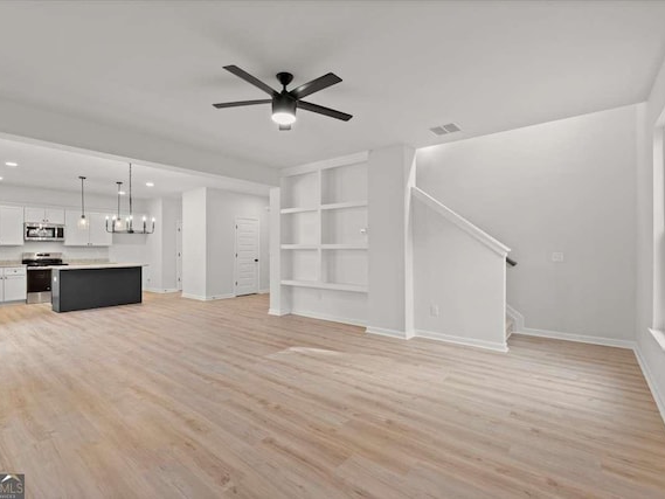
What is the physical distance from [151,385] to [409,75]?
378 cm

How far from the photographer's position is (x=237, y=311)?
729cm

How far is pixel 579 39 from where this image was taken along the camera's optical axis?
8.46 ft

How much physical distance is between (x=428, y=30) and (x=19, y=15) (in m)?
2.79

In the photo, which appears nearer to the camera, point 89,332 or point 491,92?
point 491,92

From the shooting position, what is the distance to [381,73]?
3.07m

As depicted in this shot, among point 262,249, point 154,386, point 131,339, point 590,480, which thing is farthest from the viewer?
point 262,249

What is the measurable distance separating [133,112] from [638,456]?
211 inches

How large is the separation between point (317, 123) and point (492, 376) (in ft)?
11.5

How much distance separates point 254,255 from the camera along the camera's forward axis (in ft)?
33.3

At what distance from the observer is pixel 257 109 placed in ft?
12.7

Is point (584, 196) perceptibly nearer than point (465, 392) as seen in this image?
No

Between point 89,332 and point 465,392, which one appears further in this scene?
point 89,332

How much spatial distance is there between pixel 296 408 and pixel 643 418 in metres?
2.70

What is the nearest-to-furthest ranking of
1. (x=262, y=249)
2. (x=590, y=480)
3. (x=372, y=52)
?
(x=590, y=480) → (x=372, y=52) → (x=262, y=249)

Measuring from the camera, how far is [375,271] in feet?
17.9

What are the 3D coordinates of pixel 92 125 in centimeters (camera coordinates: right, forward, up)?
(-294, 414, 152)

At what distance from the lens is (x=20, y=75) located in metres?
3.03

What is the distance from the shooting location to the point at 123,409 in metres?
2.77

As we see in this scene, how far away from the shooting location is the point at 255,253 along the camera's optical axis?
10.2m

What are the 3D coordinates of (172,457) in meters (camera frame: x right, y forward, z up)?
(-1.01, 2.14, -1.31)

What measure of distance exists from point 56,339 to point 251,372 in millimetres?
3366

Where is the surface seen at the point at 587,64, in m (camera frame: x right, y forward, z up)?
(2.13, 2.95, 1.55)
